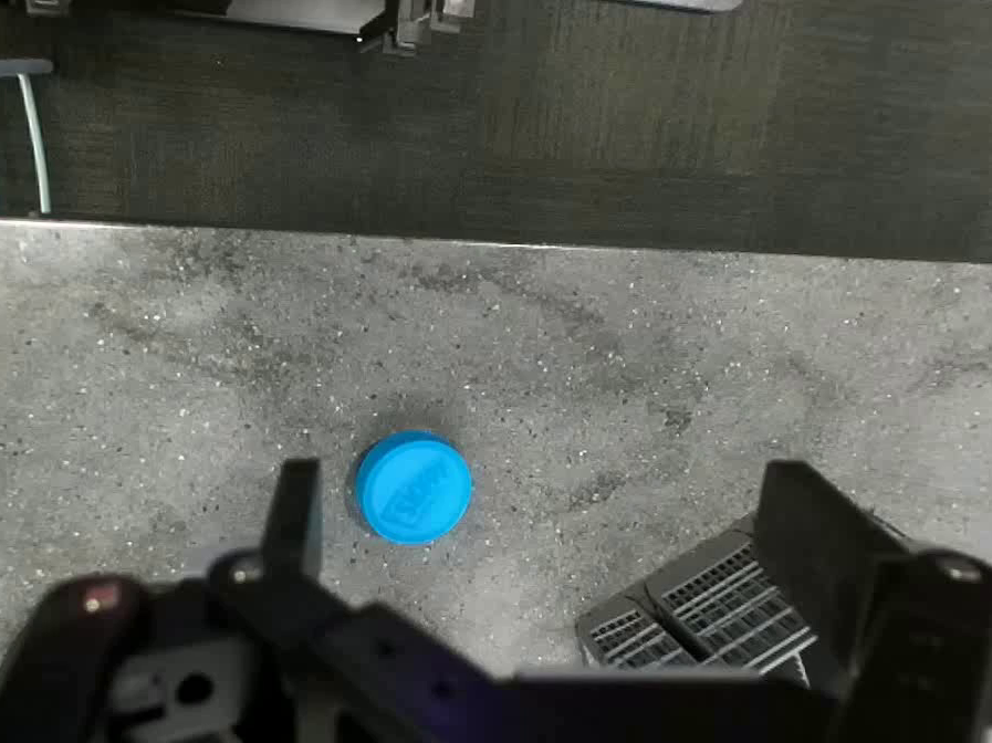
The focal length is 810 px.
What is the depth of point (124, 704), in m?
0.098
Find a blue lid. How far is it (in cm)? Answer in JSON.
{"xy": [414, 488], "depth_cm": 51.8}
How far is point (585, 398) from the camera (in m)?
0.553
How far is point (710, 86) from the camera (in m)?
1.479
